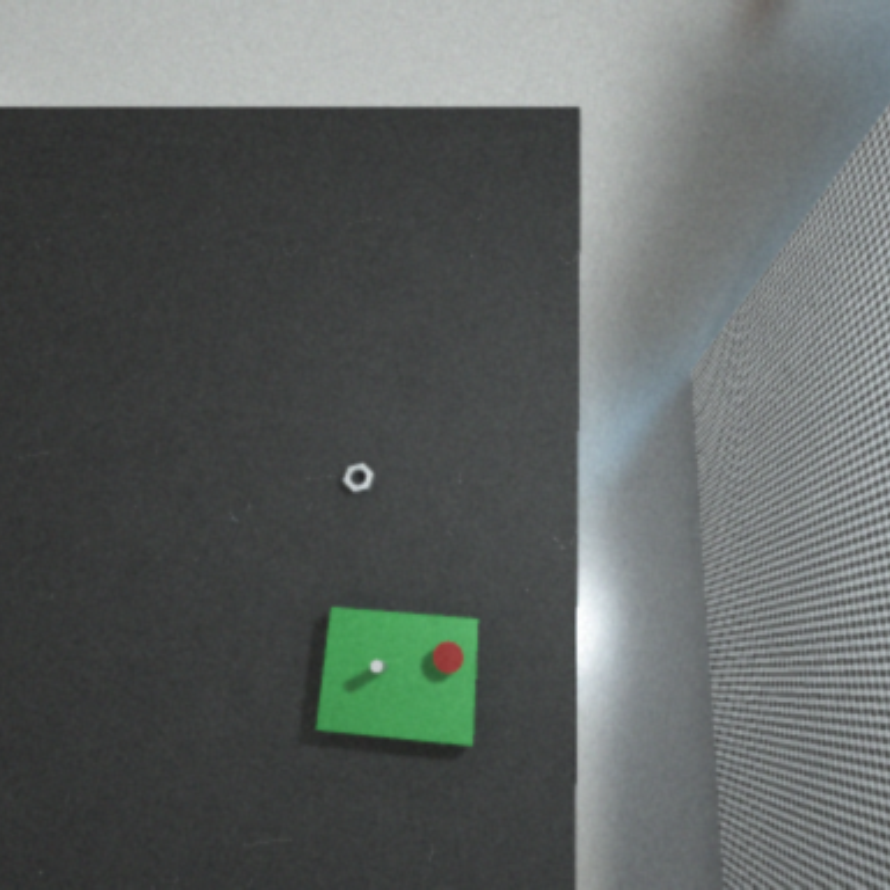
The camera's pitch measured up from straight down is 21 deg.
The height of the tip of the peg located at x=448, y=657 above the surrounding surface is 2cm.
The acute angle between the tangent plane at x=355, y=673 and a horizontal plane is 0 deg.
